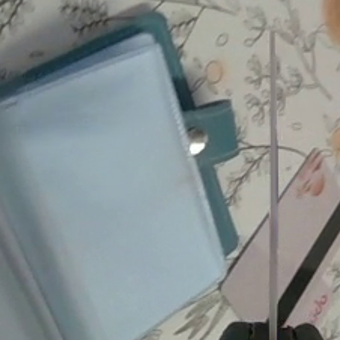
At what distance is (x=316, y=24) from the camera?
0.299 meters

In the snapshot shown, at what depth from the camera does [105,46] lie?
21.8 centimetres

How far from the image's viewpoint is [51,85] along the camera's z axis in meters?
0.197

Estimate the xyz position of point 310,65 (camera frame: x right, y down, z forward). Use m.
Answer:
(0.067, -0.049, 0.300)

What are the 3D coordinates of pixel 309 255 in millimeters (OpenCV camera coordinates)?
(68, 41, 314)

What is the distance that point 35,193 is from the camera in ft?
0.667

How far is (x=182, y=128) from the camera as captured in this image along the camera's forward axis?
0.222m

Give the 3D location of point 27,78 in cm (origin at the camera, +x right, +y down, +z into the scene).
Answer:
(-4.2, -2.8, 20.5)

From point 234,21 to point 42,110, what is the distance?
0.102m

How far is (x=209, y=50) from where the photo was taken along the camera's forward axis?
258mm

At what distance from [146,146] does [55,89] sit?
3.6 cm

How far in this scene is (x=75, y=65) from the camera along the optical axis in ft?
0.674

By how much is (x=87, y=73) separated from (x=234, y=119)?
0.222ft

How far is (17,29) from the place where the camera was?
0.677 ft

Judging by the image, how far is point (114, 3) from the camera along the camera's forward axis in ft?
0.746
